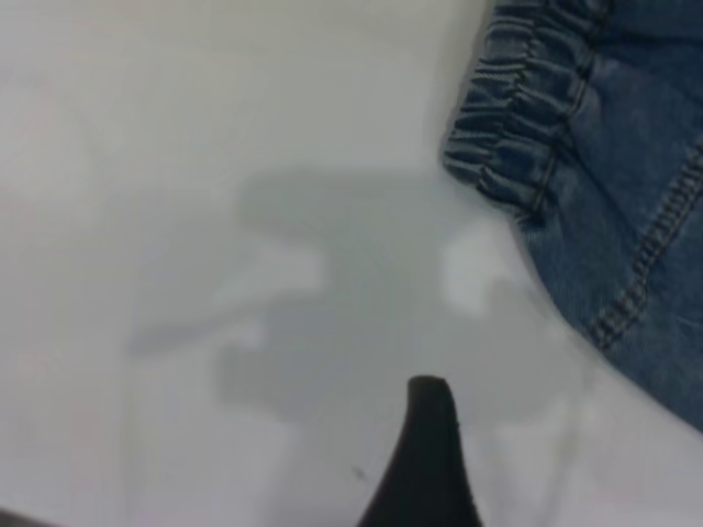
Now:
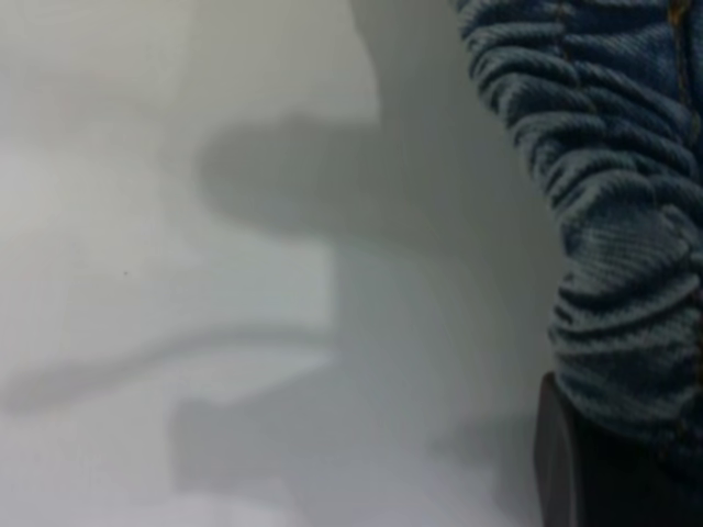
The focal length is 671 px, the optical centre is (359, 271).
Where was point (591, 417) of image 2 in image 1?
on the gripper
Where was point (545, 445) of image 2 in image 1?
on the gripper
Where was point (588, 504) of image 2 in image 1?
on the gripper
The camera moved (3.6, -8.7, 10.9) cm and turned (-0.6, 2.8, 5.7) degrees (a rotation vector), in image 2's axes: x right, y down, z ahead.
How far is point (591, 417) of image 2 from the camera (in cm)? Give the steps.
Match in image 1: it moves with the camera, so can't triangulate
Estimated depth ≈ 10.8 cm
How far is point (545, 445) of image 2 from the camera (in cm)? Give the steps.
Match in image 1: it moves with the camera, so can't triangulate
Estimated depth ≈ 12.5 cm
